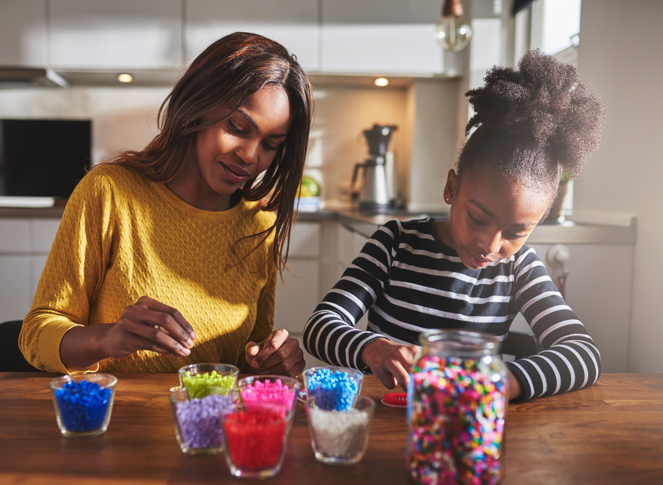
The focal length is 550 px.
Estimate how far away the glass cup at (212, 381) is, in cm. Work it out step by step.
Endpoints: (179, 380), (238, 374)
Physical size ≈ 7.7 cm
Size in pixels = sqrt((238 - 179)^2 + (380 - 374)^2) = 59 px
Distance = focal length * physical size / size in pixels = 550 * 7.7 / 59 = 71.8 cm
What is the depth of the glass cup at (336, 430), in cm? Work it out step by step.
Endpoints: (305, 408), (374, 408)
Physical size ≈ 7.3 cm
Size in pixels = 374 - 305 = 69 px
Distance = focal length * physical size / size in pixels = 550 * 7.3 / 69 = 58.2 cm
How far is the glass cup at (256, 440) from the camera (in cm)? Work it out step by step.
Endpoints: (256, 403), (256, 478)
Physical size ≈ 7.5 cm
Size in pixels = 478 - 403 = 75 px
Distance = focal length * physical size / size in pixels = 550 * 7.5 / 75 = 55.0 cm
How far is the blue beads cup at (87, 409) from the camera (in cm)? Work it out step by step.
Endpoints: (49, 383), (116, 383)
Physical size ≈ 7.7 cm
Size in pixels = 116 - 49 = 67 px
Distance = focal length * physical size / size in pixels = 550 * 7.7 / 67 = 63.2 cm
